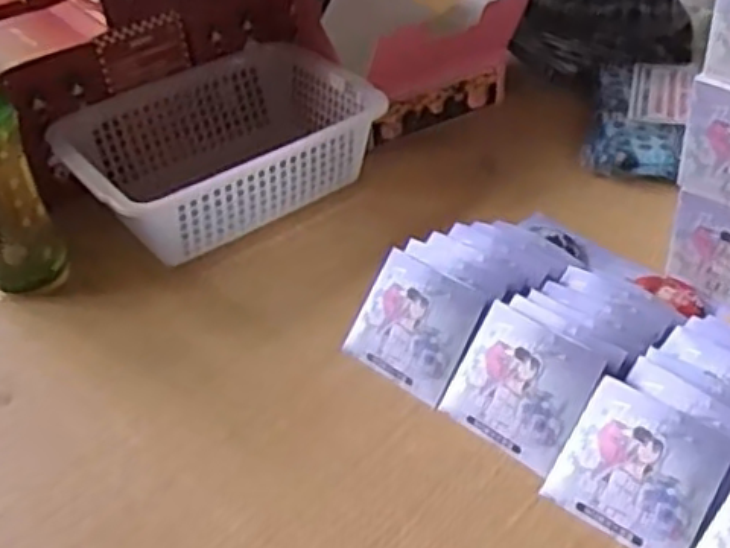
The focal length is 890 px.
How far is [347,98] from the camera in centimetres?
81.6

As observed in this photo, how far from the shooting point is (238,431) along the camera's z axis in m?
0.617

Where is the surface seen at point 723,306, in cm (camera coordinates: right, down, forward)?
(27.4, 2.5, 66.7)

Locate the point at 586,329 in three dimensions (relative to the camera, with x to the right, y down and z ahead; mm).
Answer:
(149, 37, 593)

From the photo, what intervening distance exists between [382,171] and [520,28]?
8.46 inches

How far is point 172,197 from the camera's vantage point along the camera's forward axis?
69.1cm

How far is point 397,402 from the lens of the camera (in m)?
0.626

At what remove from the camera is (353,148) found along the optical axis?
79.7 centimetres

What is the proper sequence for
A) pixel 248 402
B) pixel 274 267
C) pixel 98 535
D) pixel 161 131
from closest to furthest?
pixel 98 535, pixel 248 402, pixel 274 267, pixel 161 131

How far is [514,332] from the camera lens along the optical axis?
1.939 ft

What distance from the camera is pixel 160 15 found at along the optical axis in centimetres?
81.1

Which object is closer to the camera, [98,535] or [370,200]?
[98,535]

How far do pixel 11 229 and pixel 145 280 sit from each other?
116mm

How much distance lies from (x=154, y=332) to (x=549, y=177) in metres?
0.390

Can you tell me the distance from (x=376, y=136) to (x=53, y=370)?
14.55 inches

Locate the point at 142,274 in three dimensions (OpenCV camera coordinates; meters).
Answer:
(-0.189, 0.000, 0.767)

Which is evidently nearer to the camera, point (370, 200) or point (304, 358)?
point (304, 358)

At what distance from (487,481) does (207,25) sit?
510mm

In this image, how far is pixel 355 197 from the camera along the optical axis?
826 millimetres

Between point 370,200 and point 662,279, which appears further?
point 370,200

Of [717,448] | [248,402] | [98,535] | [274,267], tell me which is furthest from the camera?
[274,267]

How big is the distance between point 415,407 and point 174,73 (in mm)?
421

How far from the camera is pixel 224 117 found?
87.2cm
